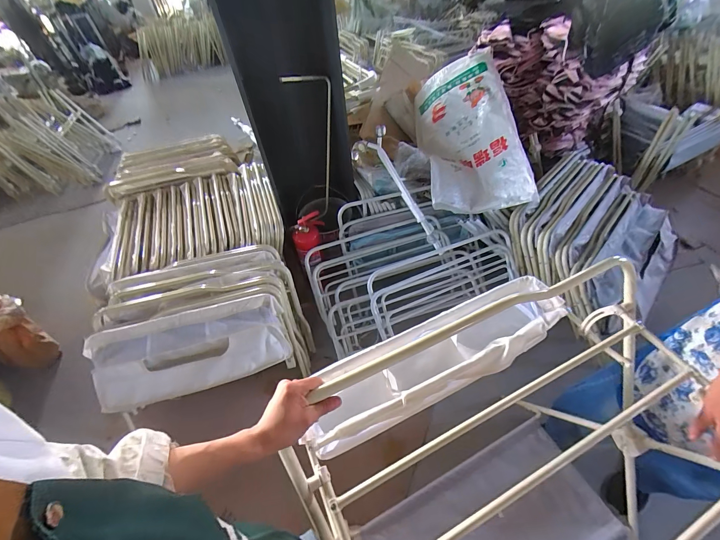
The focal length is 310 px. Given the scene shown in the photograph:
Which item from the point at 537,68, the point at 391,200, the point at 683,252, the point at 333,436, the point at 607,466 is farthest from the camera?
the point at 683,252

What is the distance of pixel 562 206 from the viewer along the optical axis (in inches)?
57.21

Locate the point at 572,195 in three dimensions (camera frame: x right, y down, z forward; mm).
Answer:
(1021, -358, 1498)

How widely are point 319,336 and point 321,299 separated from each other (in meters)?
0.223

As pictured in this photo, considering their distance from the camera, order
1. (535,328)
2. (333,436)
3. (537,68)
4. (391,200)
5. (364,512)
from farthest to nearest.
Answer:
(537,68) > (391,200) > (364,512) > (535,328) > (333,436)

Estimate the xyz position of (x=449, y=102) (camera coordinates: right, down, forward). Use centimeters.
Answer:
(46.3, -87.3, 161.1)

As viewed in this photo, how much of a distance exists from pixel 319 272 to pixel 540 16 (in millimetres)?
1773

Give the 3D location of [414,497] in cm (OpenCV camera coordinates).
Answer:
(16.5, 69.4, 94.3)

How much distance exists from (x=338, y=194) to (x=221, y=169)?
801mm

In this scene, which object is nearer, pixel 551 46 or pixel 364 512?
pixel 364 512

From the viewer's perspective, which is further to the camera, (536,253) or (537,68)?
(537,68)

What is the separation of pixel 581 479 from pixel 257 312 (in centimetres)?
123.1

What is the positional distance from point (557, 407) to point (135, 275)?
5.829ft

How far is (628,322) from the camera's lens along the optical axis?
0.641 metres

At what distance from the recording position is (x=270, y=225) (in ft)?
5.278

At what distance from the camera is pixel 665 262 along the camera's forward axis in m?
1.416

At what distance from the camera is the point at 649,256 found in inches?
54.19

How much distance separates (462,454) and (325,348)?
0.775 metres

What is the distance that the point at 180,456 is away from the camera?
14.28 inches

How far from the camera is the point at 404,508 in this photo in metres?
0.927

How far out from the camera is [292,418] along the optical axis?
0.402 m

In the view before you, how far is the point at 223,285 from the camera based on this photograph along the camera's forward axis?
50.70 inches

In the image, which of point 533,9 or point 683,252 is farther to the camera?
point 683,252
